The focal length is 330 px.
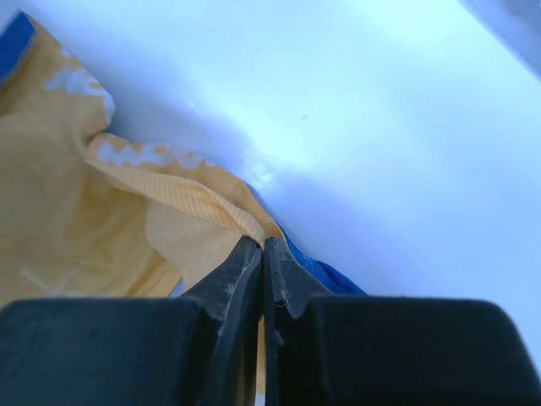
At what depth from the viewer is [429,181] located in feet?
0.74

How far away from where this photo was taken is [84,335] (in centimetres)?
3.1

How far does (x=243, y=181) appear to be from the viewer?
217 mm

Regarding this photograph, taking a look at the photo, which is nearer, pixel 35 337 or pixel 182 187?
pixel 35 337

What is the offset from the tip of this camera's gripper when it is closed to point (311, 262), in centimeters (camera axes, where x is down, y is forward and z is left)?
(2.2, 7.5, -3.2)

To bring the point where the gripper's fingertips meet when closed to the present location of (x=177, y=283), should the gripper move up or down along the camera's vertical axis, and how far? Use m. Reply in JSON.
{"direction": "down", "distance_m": 0.036}

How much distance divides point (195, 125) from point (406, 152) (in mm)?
146

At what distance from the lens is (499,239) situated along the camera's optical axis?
225 millimetres

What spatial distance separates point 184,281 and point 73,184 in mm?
100

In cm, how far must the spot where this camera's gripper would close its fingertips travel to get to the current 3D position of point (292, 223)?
8.1

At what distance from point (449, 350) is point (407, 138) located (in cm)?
21.8

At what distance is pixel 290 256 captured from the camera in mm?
113

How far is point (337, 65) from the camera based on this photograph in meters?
0.22

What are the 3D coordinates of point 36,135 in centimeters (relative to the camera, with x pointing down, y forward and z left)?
(-4.4, 21.7, 15.4)

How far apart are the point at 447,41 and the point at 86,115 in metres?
0.25

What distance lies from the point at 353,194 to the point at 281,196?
4.9 cm

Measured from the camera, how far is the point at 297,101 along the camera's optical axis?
0.23m

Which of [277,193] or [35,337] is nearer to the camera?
[35,337]

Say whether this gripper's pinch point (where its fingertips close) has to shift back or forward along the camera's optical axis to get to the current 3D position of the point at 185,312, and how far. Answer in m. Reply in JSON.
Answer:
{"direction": "back", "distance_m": 0.117}

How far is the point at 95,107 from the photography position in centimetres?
21.9

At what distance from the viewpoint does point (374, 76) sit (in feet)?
0.74

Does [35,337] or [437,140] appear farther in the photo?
[437,140]

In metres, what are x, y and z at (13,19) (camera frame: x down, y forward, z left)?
(-0.117, 0.209, 0.163)

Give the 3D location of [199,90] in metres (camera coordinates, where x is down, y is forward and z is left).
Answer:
(-0.077, 0.225, 0.048)

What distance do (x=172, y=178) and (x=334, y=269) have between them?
12.3cm
